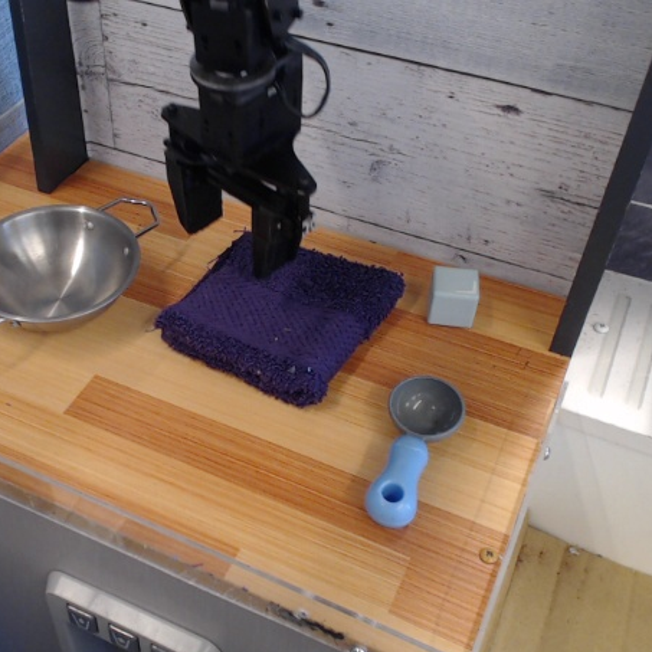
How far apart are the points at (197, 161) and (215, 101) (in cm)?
5.5
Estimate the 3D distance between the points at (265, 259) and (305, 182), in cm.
5.1
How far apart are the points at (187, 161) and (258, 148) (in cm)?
4.8
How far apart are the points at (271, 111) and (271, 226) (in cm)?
5.5
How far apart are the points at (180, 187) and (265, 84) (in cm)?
9.1
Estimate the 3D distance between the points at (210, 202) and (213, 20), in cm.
12.7
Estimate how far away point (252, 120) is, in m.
0.412
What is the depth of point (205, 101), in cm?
41.4
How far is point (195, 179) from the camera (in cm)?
46.9
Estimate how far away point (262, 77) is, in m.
0.392
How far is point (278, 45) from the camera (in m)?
0.389
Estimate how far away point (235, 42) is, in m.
0.381
